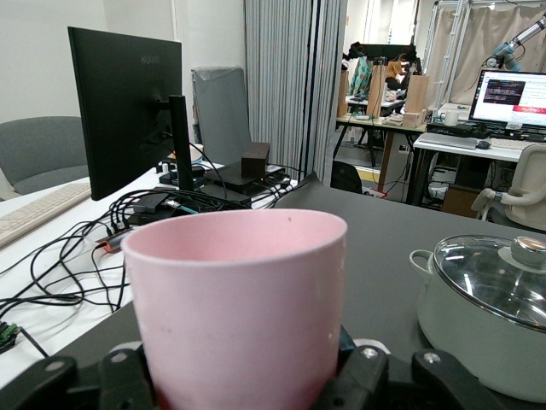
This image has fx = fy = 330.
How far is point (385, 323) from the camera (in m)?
0.585
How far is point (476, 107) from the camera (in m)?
2.172
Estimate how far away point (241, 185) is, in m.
1.059
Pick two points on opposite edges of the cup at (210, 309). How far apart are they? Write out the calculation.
Physical size ≈ 6.1 cm
Edge pixels: (135, 309), (341, 309)
Size in the image = 341 − 135 = 206 px
